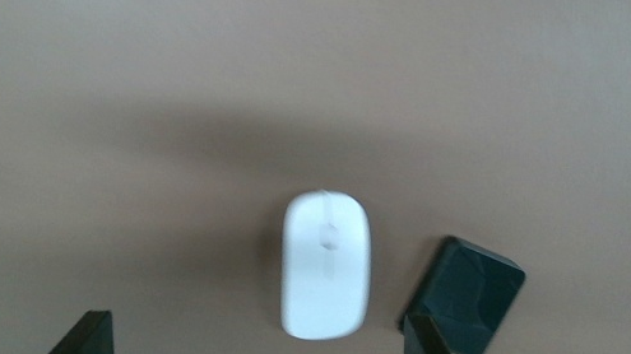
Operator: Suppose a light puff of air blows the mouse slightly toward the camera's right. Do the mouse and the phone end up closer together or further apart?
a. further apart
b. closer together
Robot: b
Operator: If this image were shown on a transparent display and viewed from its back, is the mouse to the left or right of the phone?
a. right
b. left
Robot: a
